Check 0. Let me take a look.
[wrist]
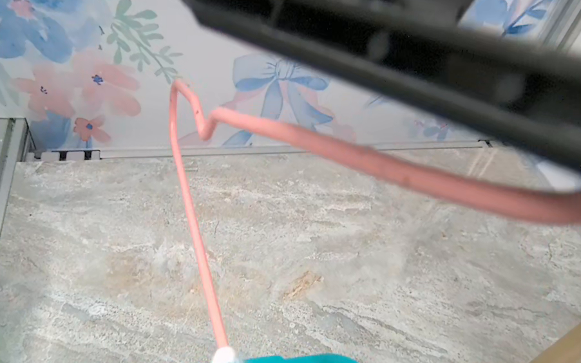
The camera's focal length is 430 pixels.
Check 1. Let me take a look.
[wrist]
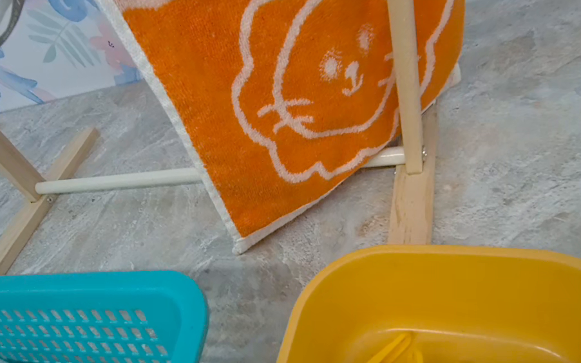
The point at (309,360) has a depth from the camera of 23.2cm.
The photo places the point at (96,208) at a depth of 47.7cm.
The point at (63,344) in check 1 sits 27.4cm from the camera.
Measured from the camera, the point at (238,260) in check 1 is 36.4cm away.
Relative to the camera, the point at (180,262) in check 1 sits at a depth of 38.2cm.
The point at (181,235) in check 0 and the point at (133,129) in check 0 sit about 20.9cm from each other.
